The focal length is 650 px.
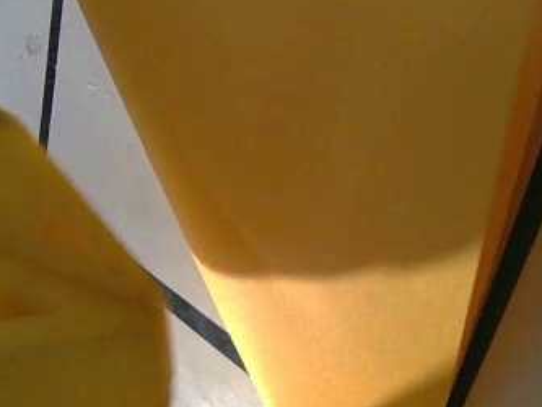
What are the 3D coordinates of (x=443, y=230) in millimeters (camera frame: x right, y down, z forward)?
(18, 3, 68)

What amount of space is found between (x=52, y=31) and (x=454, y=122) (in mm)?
94

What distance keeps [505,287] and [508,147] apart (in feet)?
0.05

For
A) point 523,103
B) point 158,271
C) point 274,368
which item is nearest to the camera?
point 523,103

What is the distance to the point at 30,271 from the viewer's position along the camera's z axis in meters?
0.06

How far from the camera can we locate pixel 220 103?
8.1 centimetres

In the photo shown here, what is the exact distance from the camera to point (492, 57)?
2.45 inches

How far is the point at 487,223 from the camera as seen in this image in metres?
0.07

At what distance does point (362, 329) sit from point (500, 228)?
2.1 centimetres

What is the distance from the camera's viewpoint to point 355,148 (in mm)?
71

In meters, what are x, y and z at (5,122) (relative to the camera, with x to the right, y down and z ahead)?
(-0.033, -0.010, 0.081)

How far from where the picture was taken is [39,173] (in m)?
0.07

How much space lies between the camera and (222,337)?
0.339ft

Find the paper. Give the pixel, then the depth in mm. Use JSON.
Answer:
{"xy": [316, 108], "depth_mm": 73}

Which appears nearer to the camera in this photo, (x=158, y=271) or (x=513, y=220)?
(x=513, y=220)

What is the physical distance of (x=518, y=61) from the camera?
6.2cm

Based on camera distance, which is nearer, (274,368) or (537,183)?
(537,183)
